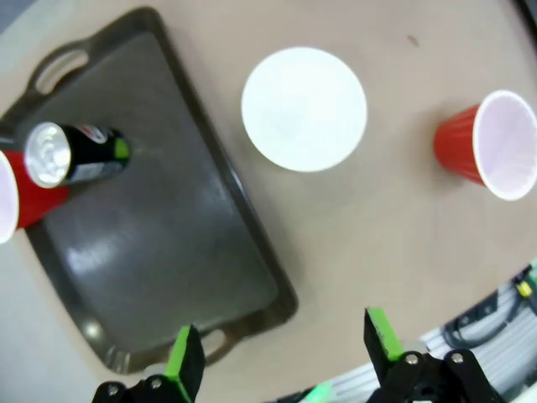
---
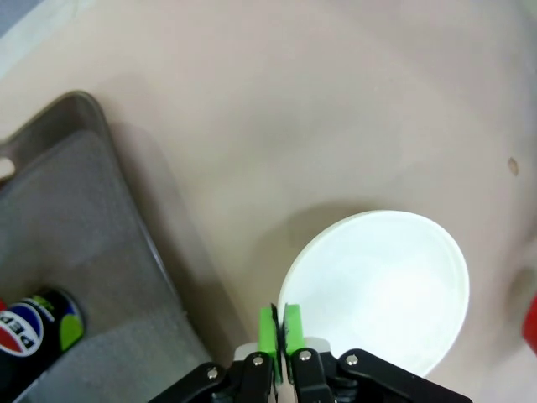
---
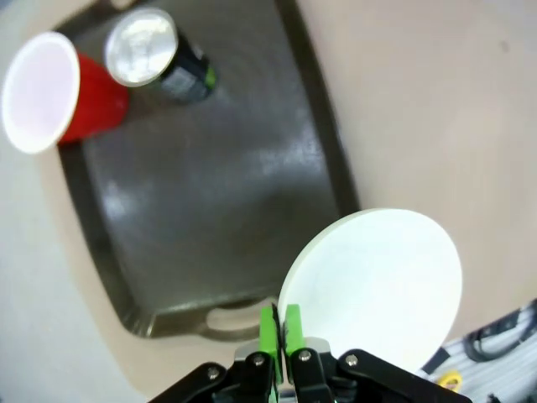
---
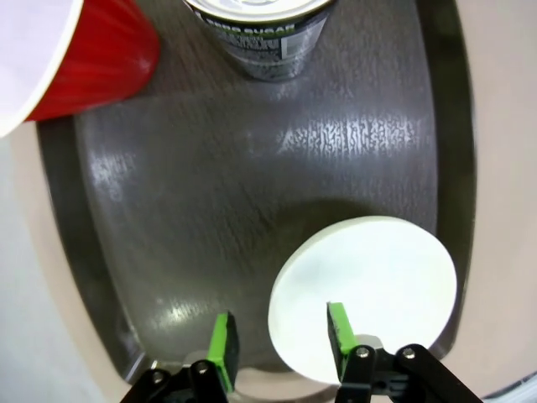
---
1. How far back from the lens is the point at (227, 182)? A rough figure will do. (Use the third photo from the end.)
18 centimetres
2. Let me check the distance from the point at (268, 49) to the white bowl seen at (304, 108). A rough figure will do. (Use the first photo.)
12 centimetres
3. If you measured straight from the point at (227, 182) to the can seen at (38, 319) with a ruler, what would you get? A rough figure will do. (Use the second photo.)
15 centimetres
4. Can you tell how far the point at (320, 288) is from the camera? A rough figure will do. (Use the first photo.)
34 centimetres
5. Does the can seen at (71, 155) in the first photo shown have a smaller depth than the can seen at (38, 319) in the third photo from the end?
no
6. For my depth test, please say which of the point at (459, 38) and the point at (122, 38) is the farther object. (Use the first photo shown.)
the point at (459, 38)
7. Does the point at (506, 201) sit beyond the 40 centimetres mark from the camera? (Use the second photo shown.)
no
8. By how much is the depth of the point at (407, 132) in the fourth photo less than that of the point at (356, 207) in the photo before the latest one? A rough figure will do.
12 centimetres
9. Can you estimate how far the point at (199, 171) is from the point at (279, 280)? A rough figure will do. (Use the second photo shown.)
8 centimetres
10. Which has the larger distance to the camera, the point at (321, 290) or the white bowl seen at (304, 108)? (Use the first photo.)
the point at (321, 290)
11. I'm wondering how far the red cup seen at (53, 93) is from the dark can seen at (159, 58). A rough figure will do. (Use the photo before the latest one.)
8 centimetres
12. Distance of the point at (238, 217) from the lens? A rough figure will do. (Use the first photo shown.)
32 centimetres
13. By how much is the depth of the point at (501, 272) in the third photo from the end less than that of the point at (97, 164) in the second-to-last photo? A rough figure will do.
7 centimetres
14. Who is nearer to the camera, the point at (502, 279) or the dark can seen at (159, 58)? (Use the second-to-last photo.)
the dark can seen at (159, 58)
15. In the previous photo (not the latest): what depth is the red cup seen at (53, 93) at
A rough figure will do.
17 centimetres
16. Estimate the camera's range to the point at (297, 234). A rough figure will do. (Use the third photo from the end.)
18 centimetres
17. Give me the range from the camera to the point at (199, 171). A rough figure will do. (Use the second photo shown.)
18 centimetres
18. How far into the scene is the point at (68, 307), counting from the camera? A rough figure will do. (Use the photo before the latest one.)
33 centimetres
